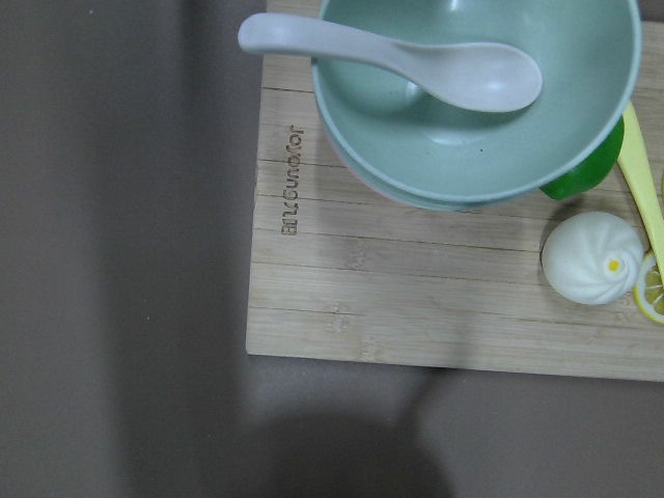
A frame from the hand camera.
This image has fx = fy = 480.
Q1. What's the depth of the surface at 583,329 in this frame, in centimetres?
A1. The camera is separated from the surface at 583,329 by 33.1 centimetres.

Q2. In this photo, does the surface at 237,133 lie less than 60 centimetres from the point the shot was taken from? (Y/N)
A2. Y

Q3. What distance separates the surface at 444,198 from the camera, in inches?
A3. In camera coordinates, the surface at 444,198 has a depth of 7.9 inches.

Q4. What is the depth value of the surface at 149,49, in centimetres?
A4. From where the picture was taken, the surface at 149,49 is about 30.9 centimetres away.

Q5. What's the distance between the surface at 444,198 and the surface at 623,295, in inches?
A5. A straight line from the surface at 444,198 to the surface at 623,295 would be 8.1 inches long.

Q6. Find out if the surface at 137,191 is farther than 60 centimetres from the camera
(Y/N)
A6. N

